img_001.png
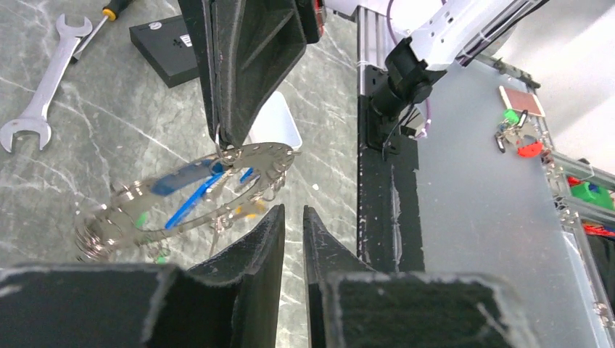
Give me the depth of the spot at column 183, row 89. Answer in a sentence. It's about 0.469m away.
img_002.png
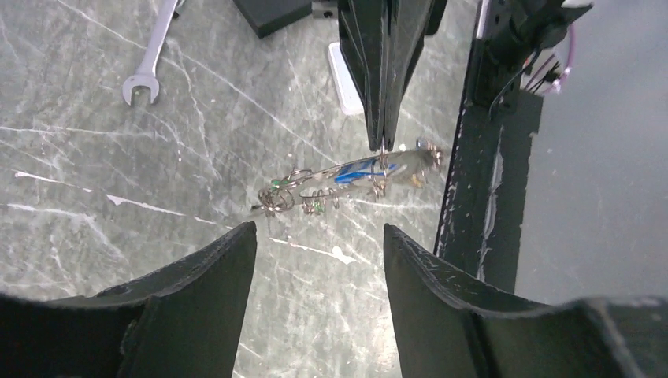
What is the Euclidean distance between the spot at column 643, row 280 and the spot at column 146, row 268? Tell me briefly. Estimated: 0.687m.
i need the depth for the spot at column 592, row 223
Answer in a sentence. It's roughly 0.498m from the lens.
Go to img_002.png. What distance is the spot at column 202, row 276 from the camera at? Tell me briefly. Around 0.088m.
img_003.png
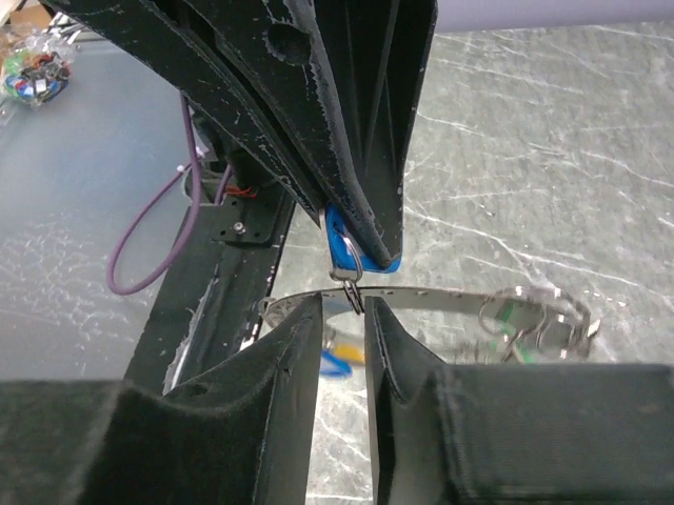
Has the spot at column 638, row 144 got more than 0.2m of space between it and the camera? Yes
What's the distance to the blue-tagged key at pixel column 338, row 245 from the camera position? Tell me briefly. Somewhere near 0.126m.
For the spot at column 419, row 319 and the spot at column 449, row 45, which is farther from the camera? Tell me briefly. Looks like the spot at column 449, row 45.
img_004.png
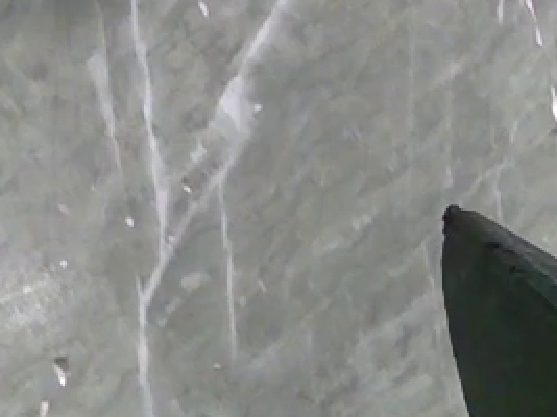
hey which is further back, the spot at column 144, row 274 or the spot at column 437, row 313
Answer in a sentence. The more distant is the spot at column 437, row 313.
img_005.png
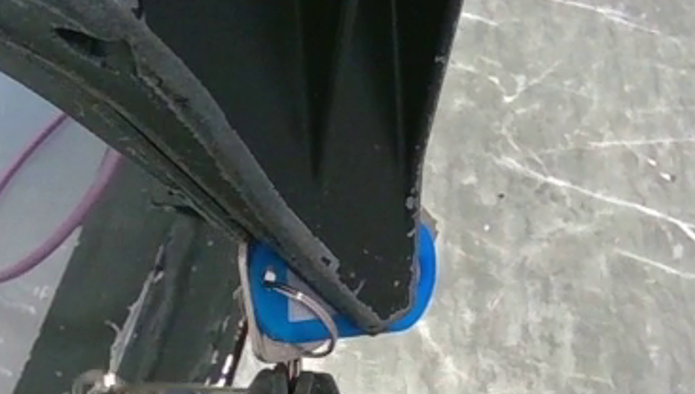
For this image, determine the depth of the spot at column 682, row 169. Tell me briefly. Depth: 0.456m.
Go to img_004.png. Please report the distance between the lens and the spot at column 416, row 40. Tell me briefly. Roughly 0.296m from the viewpoint.
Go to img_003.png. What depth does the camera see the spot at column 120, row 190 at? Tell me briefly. Looks like 0.581m.
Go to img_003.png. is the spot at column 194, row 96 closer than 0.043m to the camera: No
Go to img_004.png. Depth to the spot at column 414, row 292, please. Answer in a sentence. I'd estimate 0.321m.
